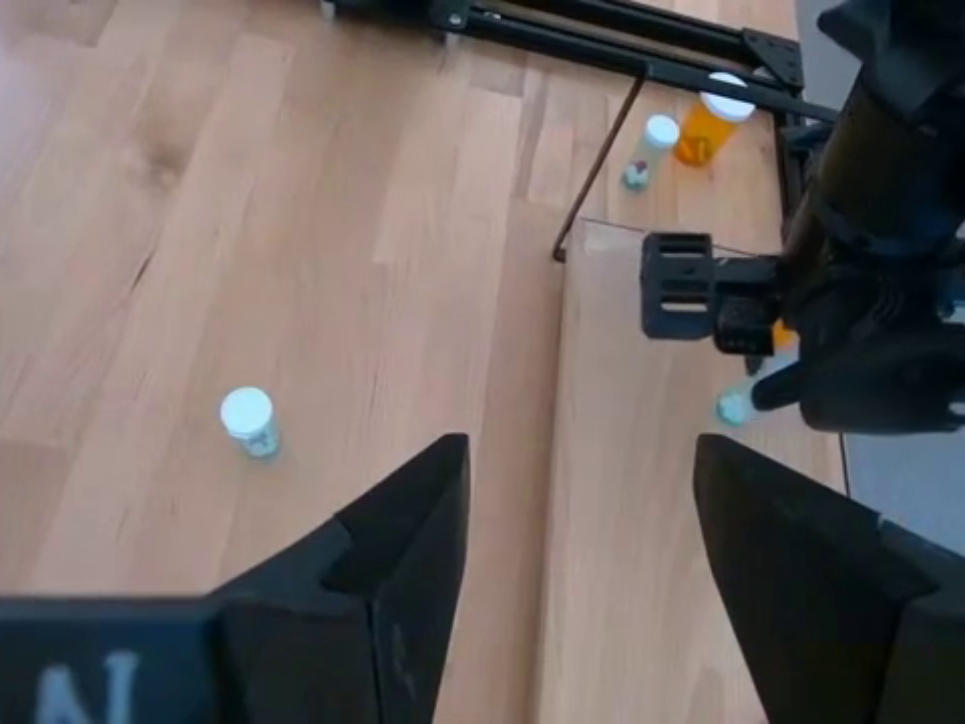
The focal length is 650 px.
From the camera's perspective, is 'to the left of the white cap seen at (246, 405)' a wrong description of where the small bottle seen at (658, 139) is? yes
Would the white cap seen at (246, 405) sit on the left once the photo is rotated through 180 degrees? no
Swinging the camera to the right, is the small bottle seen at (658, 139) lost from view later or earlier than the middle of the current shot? later
